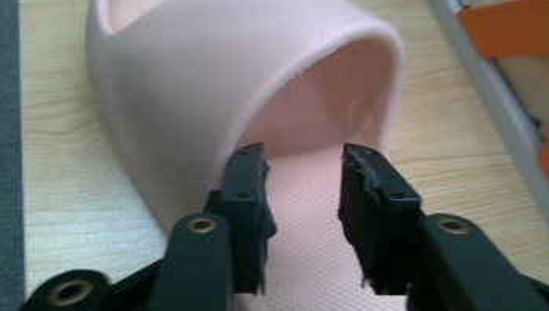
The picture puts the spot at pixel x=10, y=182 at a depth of 72.8 centimetres.
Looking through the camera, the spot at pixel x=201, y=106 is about 9.9 centimetres away.
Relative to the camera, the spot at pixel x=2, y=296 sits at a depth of 64.7 centimetres.
